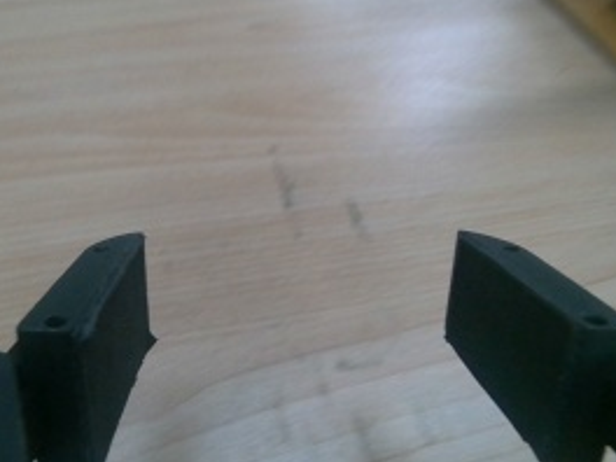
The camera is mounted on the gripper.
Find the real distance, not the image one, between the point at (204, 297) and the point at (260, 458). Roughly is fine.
5 cm
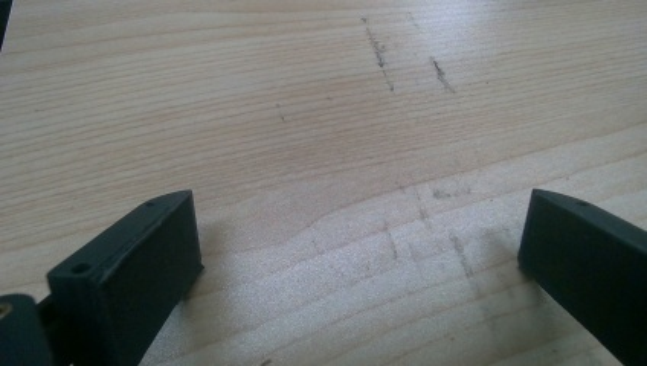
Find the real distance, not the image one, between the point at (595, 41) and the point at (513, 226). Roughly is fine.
10 cm
